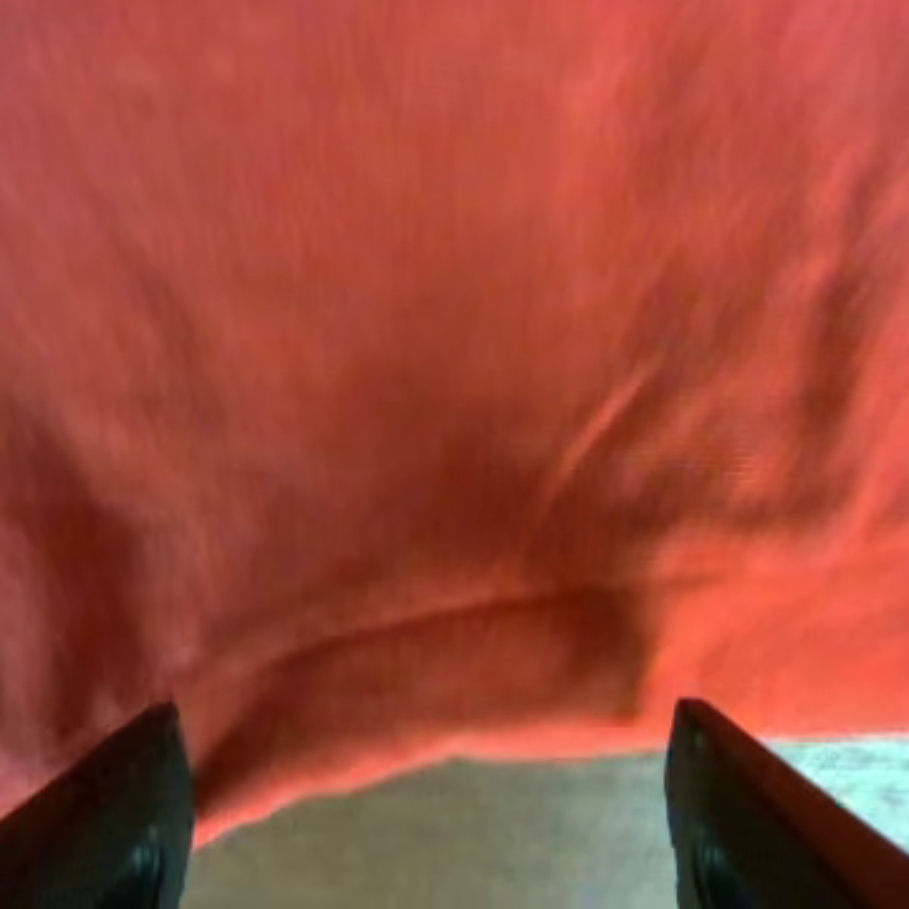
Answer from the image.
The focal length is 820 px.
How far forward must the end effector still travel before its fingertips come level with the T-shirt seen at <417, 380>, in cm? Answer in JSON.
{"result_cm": 2.3}
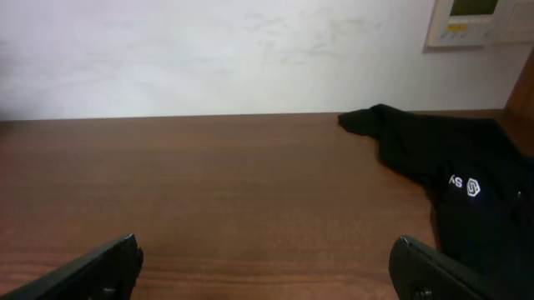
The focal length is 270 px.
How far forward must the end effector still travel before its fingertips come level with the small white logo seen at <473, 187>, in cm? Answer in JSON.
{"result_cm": 22.0}
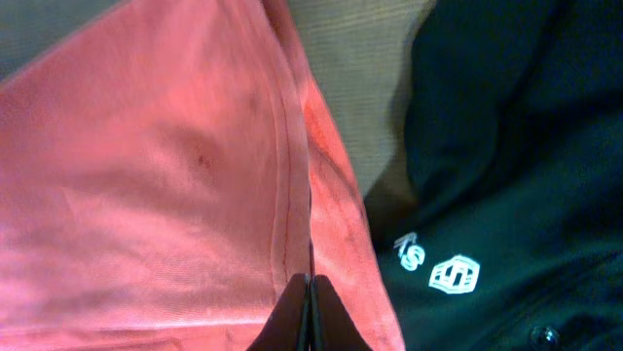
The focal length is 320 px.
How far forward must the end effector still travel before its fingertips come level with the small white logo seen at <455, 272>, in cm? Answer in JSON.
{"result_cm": 4.7}
